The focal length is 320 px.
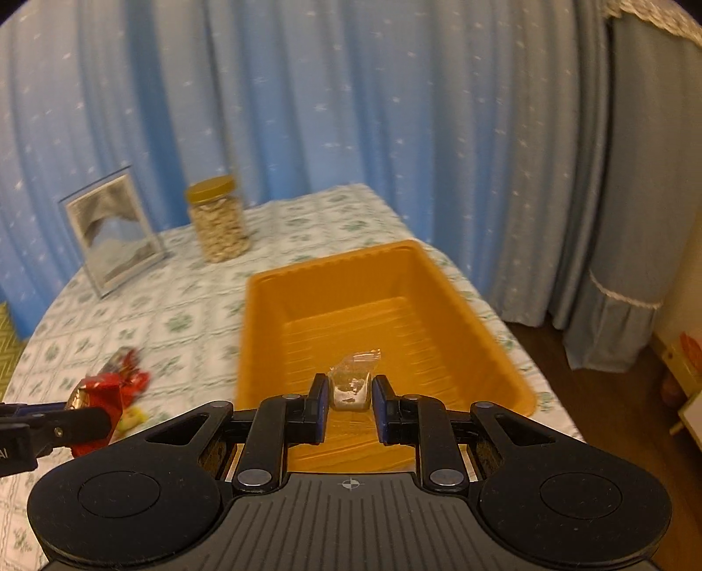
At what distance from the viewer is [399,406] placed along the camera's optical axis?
9.7cm

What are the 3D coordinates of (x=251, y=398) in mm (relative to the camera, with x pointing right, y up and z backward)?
(-78, -74, -247)

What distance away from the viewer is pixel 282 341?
1.245 feet

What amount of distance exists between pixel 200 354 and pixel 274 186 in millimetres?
617

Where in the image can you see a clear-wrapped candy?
(351, 382)

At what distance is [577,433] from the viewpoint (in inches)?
9.07

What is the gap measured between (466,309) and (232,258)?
0.435 m

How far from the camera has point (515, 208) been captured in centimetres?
108.4

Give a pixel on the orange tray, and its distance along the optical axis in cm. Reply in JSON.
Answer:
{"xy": [478, 334], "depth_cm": 26.0}

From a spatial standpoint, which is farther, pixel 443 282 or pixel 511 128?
pixel 511 128

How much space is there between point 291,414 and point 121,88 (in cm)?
94.2

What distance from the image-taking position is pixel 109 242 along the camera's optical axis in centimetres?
51.3

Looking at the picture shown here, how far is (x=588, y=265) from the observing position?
3.467ft

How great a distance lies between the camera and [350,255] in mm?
395

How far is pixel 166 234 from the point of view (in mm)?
755

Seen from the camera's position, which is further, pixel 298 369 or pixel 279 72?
pixel 279 72

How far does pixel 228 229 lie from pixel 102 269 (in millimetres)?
276

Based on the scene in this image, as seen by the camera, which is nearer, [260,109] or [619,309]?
[260,109]

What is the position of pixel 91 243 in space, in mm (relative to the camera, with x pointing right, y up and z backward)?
(-498, 118, -484)
